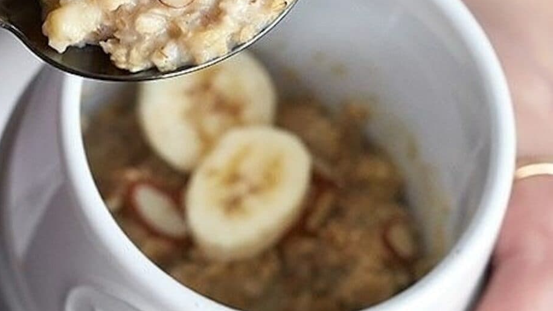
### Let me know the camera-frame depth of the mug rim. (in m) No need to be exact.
0.37 m

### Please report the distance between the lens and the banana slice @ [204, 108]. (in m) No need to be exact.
0.45 m

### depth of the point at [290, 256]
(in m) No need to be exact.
0.43 m

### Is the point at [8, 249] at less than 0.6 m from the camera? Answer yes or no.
Yes

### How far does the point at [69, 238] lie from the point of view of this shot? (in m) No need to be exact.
0.37 m

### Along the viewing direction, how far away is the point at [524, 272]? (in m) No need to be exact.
0.42 m

